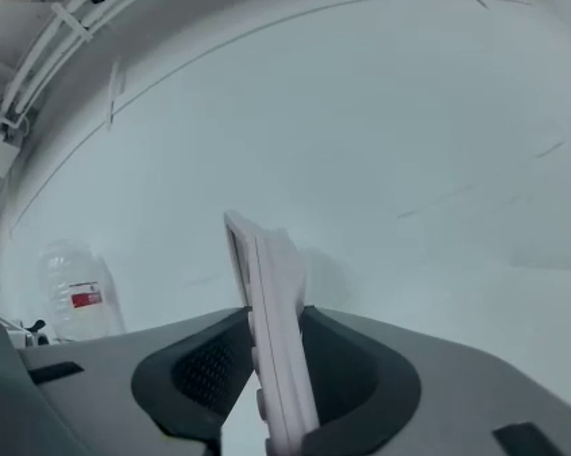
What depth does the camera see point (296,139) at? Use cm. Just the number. 66.6
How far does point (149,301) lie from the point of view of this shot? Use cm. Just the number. 76.4
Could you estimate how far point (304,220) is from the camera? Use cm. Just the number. 64.6
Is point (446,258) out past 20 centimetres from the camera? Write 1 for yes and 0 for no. 1
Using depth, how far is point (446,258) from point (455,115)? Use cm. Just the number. 51.6
